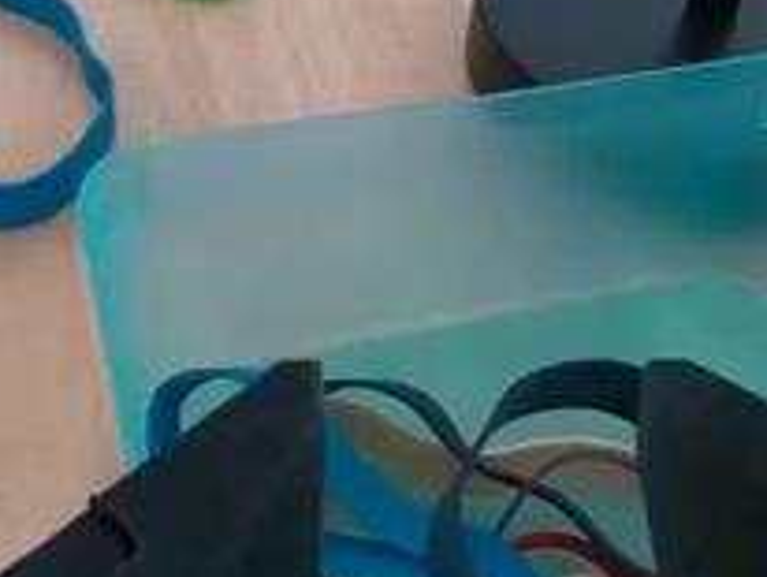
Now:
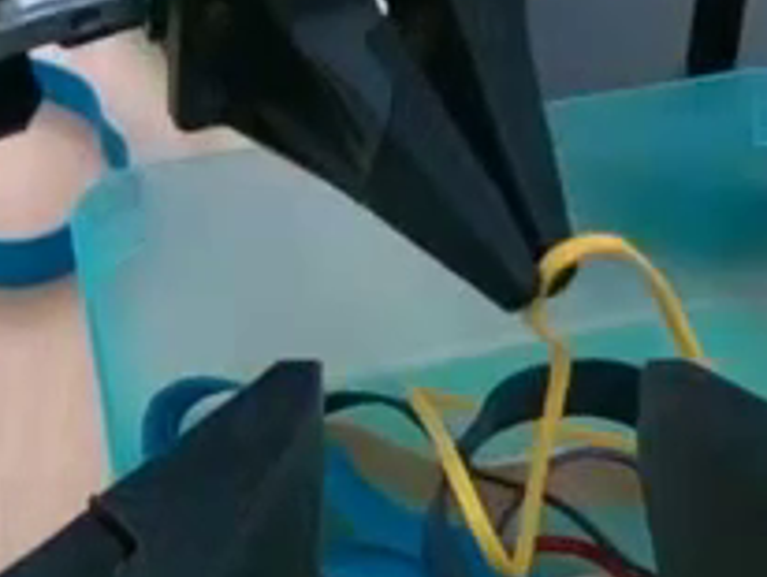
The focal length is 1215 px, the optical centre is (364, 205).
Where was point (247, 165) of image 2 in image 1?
[249, 140]
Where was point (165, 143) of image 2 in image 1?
[153, 82]
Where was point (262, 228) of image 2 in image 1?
[262, 195]
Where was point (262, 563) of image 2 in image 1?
on the gripper
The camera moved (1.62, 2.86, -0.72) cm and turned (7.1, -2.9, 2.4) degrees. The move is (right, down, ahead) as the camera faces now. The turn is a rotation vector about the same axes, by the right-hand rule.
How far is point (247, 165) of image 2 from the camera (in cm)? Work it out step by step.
In image 1: (249, 140)
Lens distortion: small
Corrected for the turn = (249, 140) rotated by (-7.1, 2.9, -2.4) degrees = (311, 294)
Disparity in y = 294 − 165 = 129 px
Pixels from centre = 294 − 205 = 89 px
Depth = (focal length × move down − pixels from centre × move ahead) ÷ disparity = (1215 × 2.86 − 89 × (-0.72)) ÷ 129 = (3474.9 − (-64.08)) ÷ 129 = 3538.98 ÷ 129 = 27.4 cm
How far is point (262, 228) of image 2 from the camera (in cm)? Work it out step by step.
In image 1: (262, 195)
Lens distortion: small
Corrected for the turn = (262, 195) rotated by (-7.1, 2.9, -2.4) degrees = (326, 349)
Disparity in y = 349 − 228 = 121 px
Pixels from centre = 349 − 205 = 144 px
Depth = (focal length × move down − pixels from centre × move ahead) ÷ disparity = (1215 × 2.86 − 144 × (-0.72)) ÷ 121 = (3474.9 − (-103.68)) ÷ 121 = 3578.58 ÷ 121 = 29.6 cm
